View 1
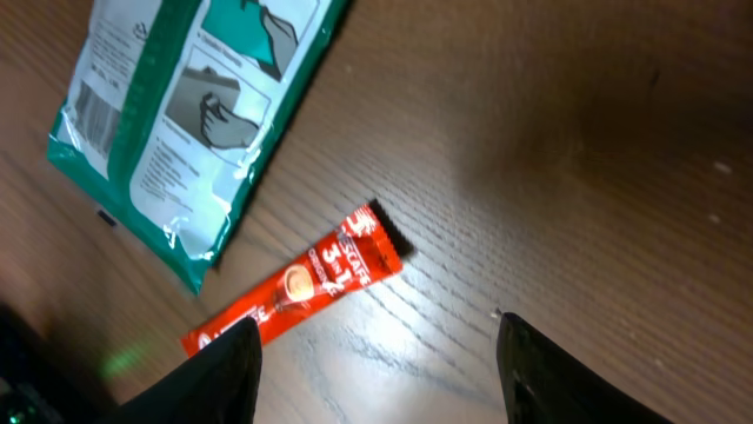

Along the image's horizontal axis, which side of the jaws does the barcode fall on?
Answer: left
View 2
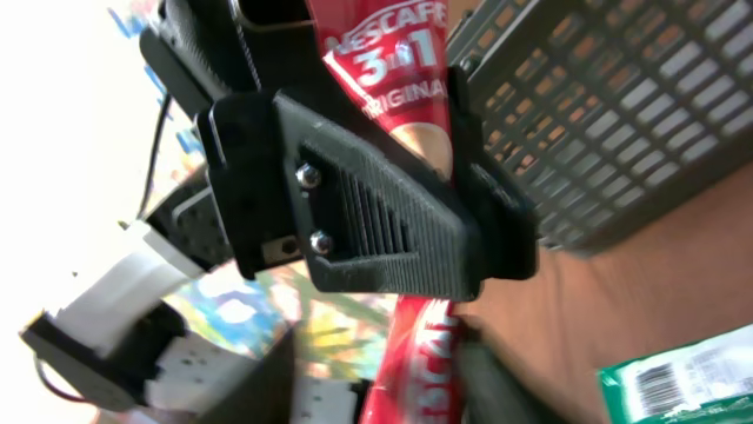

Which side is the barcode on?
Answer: right
